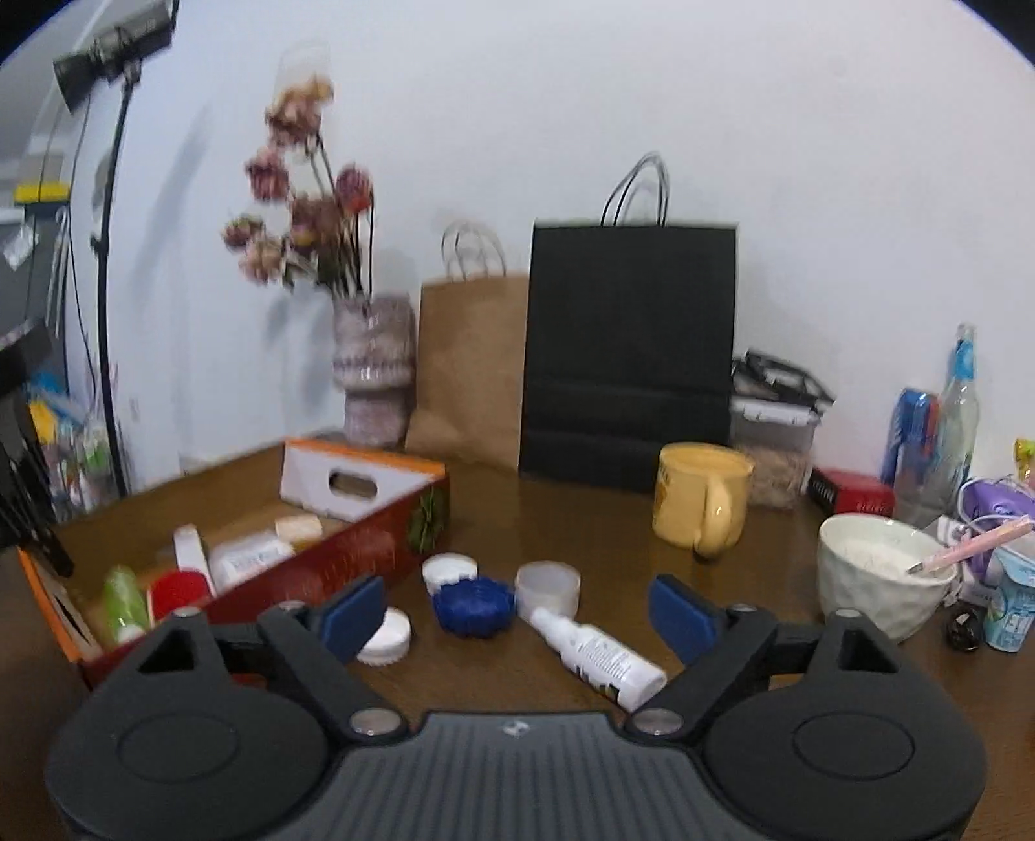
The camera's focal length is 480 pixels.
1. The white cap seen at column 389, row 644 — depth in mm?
268 millimeters
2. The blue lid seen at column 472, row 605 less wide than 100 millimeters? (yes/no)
yes
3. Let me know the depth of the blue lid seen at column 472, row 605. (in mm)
299 millimeters
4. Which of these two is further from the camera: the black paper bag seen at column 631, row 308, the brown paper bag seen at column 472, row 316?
the brown paper bag
